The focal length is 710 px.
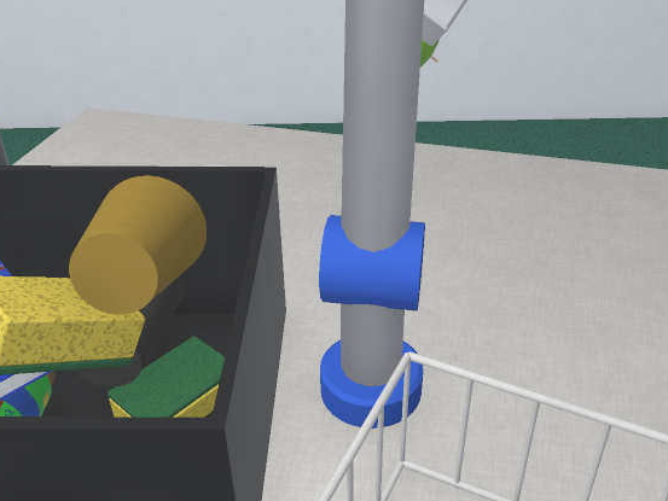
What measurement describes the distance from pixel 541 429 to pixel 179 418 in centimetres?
34.0

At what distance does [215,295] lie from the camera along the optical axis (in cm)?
72.2

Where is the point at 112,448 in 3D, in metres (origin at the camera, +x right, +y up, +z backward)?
(-0.125, -0.112, -0.412)

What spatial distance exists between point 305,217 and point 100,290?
1.338ft

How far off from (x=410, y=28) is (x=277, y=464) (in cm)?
35.7

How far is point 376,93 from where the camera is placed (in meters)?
0.478

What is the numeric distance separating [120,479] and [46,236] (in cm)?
33.1

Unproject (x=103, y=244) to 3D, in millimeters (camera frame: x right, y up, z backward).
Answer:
(-157, 4, -492)

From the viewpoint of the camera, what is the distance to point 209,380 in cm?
61.7

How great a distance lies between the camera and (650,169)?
3.201 ft

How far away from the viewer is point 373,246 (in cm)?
52.8

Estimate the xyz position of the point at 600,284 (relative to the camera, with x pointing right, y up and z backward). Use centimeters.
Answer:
(29.2, -3.7, -77.0)

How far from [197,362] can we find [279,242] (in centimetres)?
13.4

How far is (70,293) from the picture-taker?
0.521 m

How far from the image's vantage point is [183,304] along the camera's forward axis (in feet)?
2.398

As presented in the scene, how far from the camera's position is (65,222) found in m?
0.676

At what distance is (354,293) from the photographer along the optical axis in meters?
0.543
